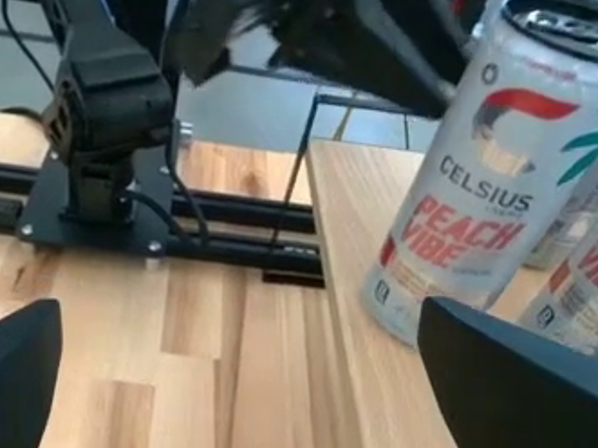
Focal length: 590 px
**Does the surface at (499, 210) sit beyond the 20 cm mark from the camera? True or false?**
true

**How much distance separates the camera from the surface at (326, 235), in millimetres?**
About 355 mm.

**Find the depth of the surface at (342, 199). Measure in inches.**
It's 15 in away.

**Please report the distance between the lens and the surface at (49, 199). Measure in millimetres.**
I'd estimate 485 mm.

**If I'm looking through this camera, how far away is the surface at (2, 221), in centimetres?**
Estimated at 46 cm.

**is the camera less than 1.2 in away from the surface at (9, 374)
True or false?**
false

